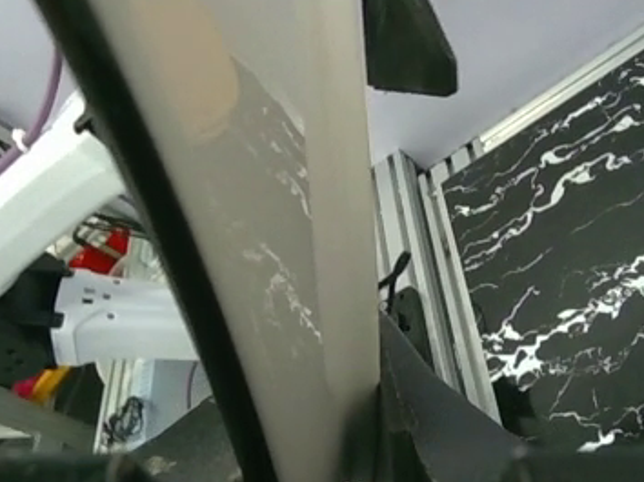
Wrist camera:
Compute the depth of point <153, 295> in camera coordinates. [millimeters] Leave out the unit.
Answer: 588
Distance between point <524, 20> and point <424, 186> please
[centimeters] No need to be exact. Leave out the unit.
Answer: 21
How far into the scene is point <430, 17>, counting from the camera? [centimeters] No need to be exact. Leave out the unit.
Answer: 26
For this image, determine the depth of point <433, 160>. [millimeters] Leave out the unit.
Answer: 882
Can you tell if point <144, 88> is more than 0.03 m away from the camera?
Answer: yes
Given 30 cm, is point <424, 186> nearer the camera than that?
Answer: no
